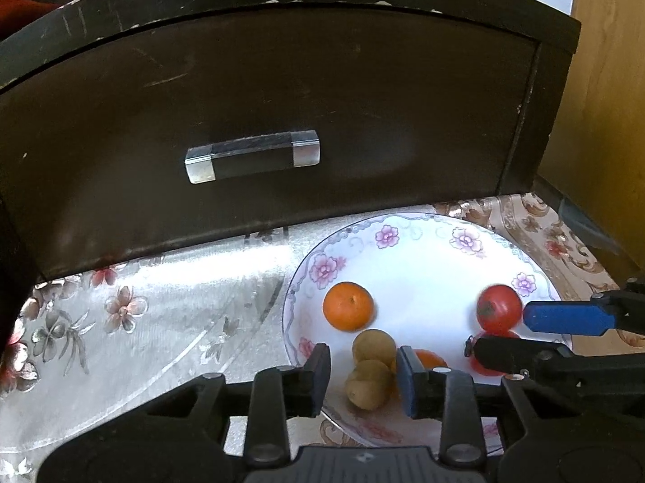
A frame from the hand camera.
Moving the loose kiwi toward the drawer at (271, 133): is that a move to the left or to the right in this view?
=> left
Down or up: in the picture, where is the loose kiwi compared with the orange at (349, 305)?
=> down
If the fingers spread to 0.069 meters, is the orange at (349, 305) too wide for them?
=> no
